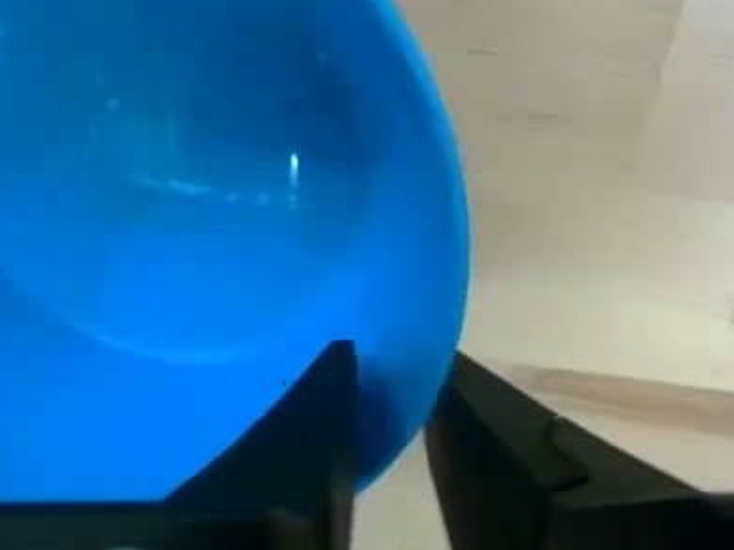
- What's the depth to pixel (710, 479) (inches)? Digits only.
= 6
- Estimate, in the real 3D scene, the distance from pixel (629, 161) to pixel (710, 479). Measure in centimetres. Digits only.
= 8
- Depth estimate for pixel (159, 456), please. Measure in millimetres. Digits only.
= 118
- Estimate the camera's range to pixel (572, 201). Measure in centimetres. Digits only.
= 12
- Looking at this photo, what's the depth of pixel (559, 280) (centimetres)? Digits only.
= 13
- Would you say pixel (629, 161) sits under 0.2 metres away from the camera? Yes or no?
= yes
